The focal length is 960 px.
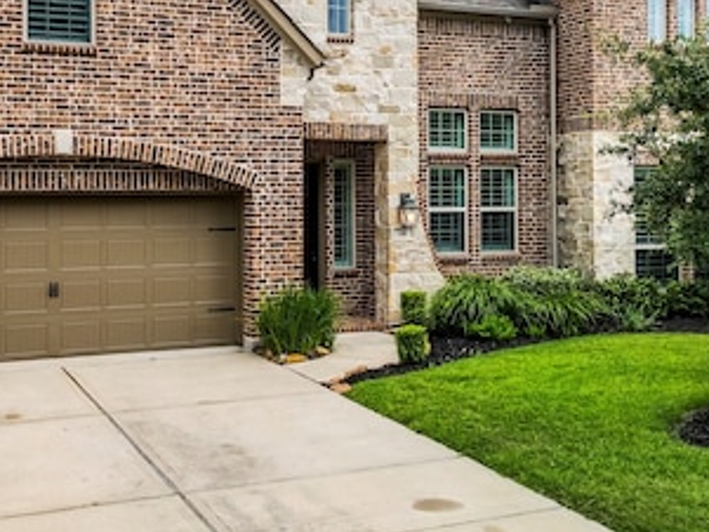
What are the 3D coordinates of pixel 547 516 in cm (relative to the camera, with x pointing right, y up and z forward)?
(129, -166, 647)

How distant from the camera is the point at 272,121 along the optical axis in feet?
42.0

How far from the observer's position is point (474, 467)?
7.65 m

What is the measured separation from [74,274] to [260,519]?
6.79 metres

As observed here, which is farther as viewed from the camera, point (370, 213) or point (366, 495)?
point (370, 213)

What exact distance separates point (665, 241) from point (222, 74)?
20.6ft

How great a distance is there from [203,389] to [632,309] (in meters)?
7.16

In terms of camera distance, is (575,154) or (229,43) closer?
(229,43)

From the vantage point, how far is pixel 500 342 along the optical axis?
13192 mm

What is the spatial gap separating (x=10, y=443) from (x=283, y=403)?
8.63 ft

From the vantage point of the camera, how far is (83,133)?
11798 mm

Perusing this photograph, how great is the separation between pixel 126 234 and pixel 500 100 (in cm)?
717

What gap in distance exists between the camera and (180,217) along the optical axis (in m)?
12.9

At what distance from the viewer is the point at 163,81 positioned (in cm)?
1214

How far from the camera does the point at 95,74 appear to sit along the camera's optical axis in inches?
464

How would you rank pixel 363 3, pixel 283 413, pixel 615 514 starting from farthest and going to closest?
pixel 363 3 > pixel 283 413 > pixel 615 514

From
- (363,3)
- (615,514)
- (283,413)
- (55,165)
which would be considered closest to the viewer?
(615,514)

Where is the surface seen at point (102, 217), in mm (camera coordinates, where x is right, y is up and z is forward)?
(-3214, 637, 12431)

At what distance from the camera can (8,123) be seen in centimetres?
1150

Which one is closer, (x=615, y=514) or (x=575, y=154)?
(x=615, y=514)

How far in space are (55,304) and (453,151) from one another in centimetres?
710

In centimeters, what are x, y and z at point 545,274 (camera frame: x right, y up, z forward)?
(298, -12, 1483)

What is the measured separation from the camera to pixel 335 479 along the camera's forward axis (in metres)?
7.37
